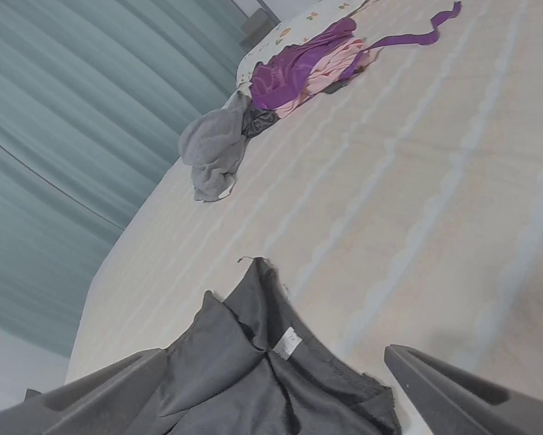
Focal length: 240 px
point (331, 430) depth estimate: 11.9 cm
point (271, 268) camera distance: 26.1 cm
depth order point (415, 430) vs point (261, 379) - farther: point (261, 379)
which nearer point (205, 67) or point (240, 342): point (240, 342)
estimated depth of point (401, 236): 18.2 cm
